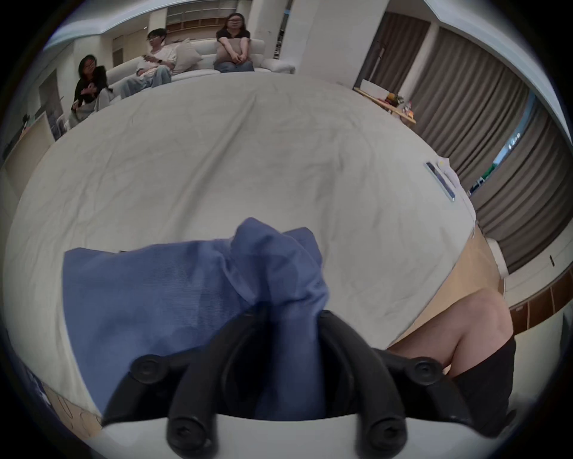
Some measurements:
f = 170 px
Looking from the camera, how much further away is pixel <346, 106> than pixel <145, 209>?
That's about 30.7 cm.
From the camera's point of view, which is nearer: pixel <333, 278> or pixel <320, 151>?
The nearer one is pixel <333, 278>.
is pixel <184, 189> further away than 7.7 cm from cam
yes
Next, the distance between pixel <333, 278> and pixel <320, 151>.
I get 20.1 cm.
